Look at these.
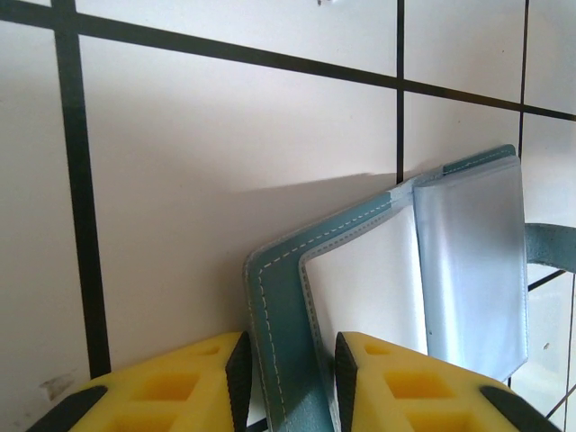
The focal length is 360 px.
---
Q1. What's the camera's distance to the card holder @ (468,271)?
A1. 5.3 inches

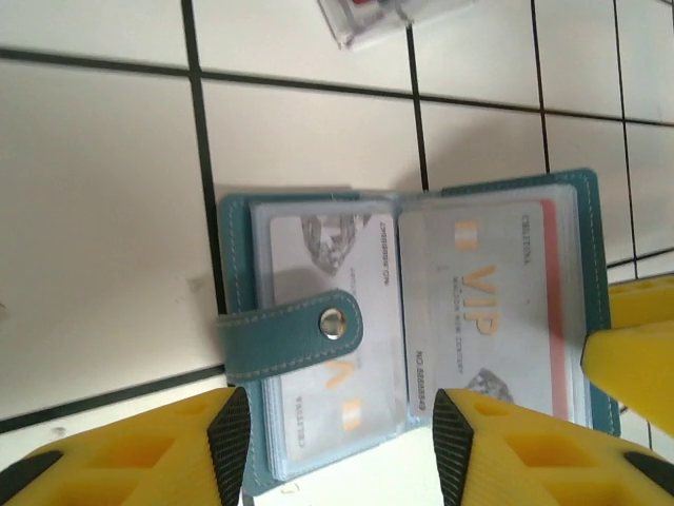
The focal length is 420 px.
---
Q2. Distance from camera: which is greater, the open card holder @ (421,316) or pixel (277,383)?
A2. the open card holder @ (421,316)

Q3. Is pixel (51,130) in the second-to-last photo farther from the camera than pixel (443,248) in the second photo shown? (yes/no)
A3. no

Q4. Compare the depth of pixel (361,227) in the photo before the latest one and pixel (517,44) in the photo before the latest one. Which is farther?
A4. pixel (517,44) in the photo before the latest one

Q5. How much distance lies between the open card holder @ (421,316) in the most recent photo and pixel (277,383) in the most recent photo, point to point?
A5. 2.5 inches

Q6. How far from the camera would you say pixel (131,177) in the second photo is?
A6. 5.1 inches

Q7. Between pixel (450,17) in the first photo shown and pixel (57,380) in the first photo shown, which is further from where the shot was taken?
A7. pixel (450,17) in the first photo shown

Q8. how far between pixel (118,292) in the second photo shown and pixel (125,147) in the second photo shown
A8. 1.8 inches

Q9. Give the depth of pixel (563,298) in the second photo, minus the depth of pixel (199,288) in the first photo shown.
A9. 2.3 inches

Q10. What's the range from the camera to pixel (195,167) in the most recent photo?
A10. 5.5 inches

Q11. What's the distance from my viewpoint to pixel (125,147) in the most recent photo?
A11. 5.0 inches

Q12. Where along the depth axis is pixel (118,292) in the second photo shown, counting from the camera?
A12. 5.0 inches

